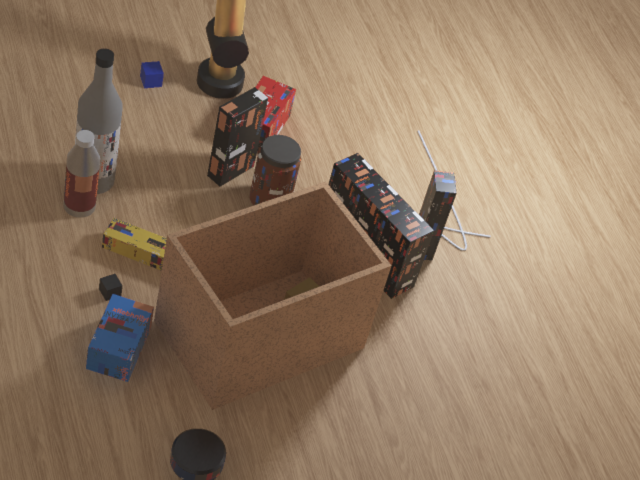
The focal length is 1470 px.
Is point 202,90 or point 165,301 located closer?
point 165,301

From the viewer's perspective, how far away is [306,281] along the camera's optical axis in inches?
98.65

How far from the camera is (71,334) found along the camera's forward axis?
2420 mm

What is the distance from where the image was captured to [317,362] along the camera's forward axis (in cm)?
245.3

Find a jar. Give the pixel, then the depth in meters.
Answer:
[275, 169], 2.590 meters

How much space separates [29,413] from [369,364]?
57.4 centimetres

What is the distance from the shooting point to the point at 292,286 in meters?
2.570

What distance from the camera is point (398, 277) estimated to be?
100.40 inches

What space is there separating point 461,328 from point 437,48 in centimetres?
74.6

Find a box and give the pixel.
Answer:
(438, 206)

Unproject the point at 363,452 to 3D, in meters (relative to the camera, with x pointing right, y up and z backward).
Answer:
(0.070, -0.343, -2.369)

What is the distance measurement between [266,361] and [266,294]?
0.219m

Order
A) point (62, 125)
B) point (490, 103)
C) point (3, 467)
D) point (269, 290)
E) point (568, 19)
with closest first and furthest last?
point (3, 467)
point (269, 290)
point (62, 125)
point (490, 103)
point (568, 19)

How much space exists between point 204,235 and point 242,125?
33.4 centimetres

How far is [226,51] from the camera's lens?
2770 mm

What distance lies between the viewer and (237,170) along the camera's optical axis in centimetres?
270.9

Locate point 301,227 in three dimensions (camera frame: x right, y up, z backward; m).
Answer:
(-0.031, 0.021, -2.491)

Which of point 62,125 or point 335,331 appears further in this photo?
point 62,125

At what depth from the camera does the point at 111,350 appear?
2.339 metres
